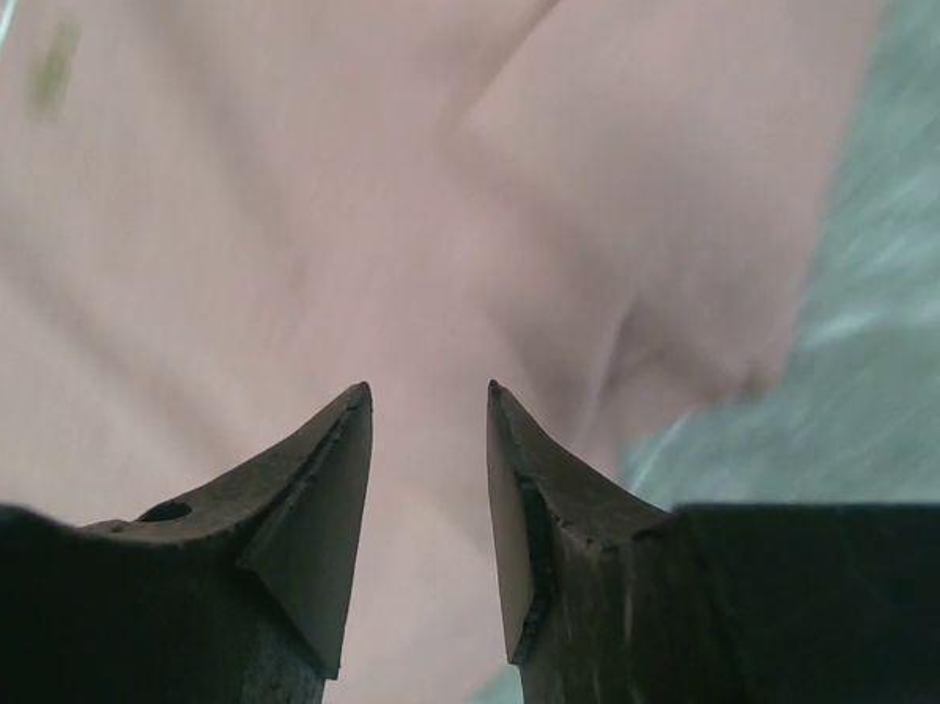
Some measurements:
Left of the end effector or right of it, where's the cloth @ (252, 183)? left
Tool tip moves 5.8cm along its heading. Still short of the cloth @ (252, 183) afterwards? yes
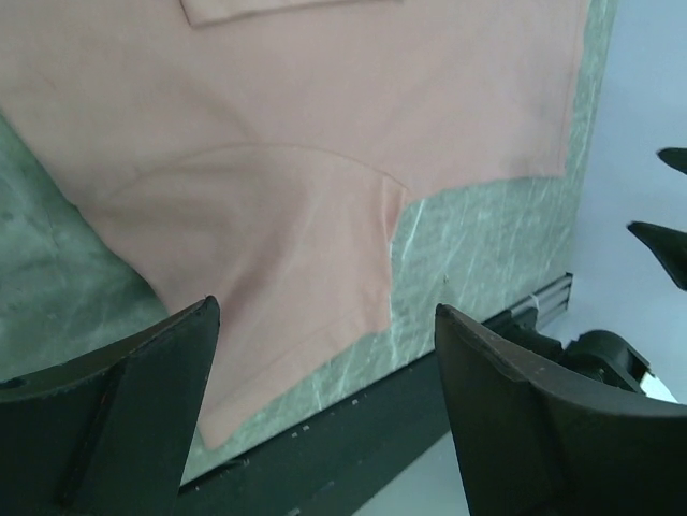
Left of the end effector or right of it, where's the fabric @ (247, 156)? left
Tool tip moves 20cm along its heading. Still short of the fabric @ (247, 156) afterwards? no
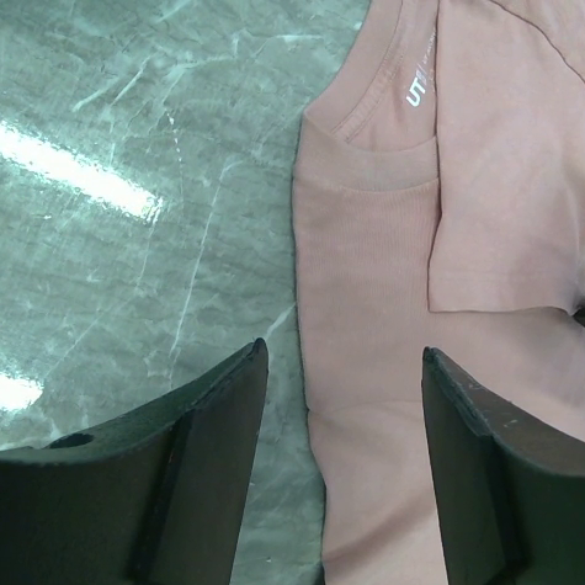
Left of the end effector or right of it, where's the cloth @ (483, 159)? right
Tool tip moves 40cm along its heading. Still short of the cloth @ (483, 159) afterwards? no
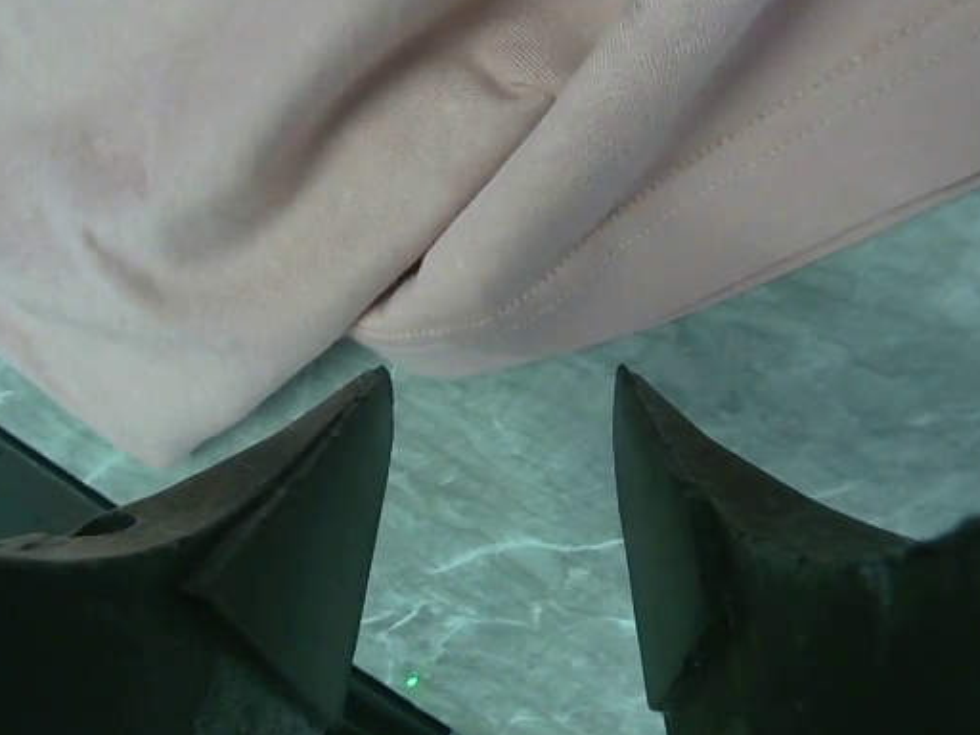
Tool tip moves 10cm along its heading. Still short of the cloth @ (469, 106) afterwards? no
